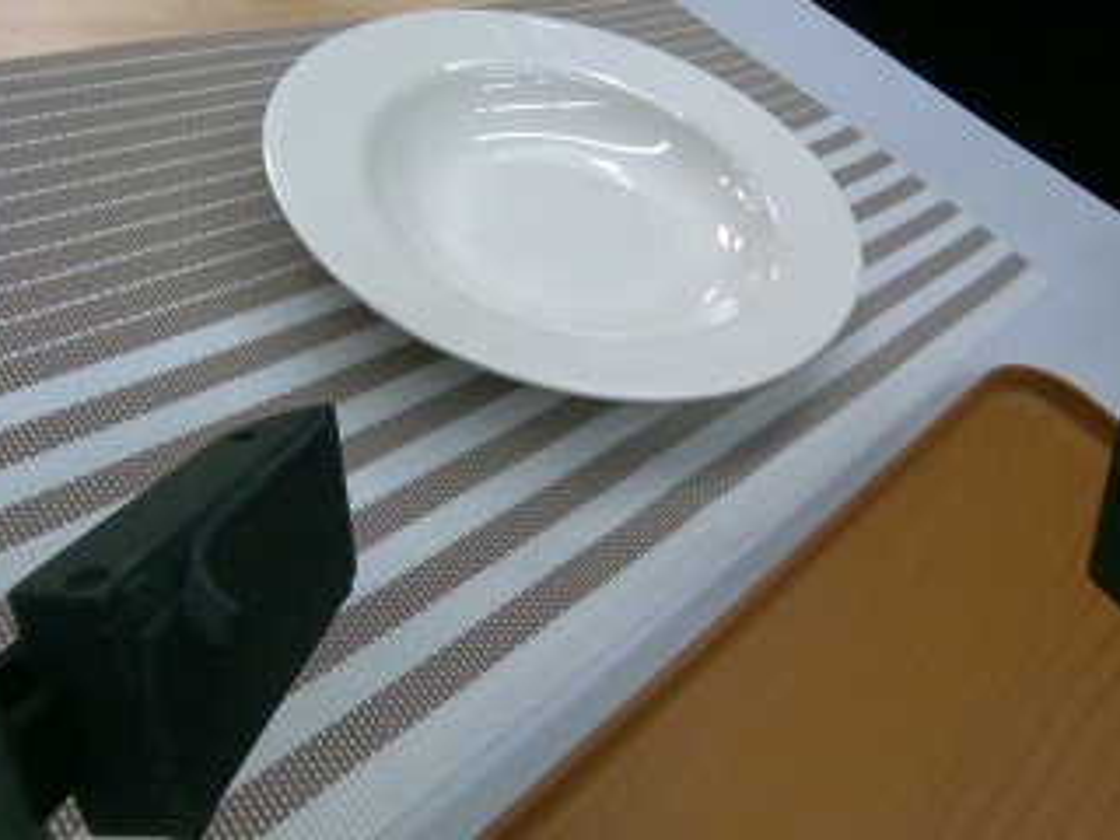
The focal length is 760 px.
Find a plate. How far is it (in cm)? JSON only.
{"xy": [568, 194], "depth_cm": 31.0}
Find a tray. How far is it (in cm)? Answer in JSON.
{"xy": [953, 645], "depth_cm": 22.9}
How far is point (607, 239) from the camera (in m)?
0.300
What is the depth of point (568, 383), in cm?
21.0
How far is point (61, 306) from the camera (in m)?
0.220
